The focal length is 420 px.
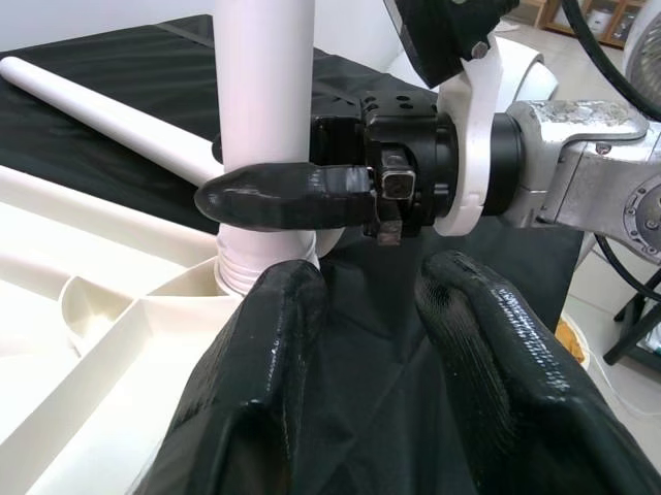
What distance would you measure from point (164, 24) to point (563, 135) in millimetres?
628

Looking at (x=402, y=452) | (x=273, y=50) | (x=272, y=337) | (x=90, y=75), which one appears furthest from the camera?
(x=90, y=75)

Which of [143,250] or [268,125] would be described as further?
[143,250]

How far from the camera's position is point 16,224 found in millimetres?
258

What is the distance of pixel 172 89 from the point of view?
45.7 centimetres

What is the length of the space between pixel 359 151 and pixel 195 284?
10.7 cm

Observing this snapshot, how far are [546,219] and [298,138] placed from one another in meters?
0.116

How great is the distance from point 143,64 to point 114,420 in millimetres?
449

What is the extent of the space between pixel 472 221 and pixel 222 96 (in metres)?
0.112

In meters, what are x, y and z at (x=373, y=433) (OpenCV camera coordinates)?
(0.020, 0.098, 0.217)

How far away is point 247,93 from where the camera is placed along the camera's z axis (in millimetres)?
147

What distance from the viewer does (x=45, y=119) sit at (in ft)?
1.197

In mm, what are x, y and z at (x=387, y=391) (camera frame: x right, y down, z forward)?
(30, 83, 236)

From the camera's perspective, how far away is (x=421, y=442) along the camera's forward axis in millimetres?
220

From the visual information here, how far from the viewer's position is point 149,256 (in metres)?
0.249

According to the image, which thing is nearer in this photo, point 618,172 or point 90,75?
point 618,172

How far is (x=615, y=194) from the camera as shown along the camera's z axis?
0.174 meters

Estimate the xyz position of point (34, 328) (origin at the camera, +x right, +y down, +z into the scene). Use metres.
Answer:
(-0.149, 0.041, 0.205)

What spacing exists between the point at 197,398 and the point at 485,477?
0.153 ft

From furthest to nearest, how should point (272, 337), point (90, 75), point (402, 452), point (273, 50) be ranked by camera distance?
point (90, 75) > point (402, 452) > point (273, 50) > point (272, 337)

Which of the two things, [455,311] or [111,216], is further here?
[111,216]

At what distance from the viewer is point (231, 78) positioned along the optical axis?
0.147 metres

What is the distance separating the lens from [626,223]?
0.178 meters
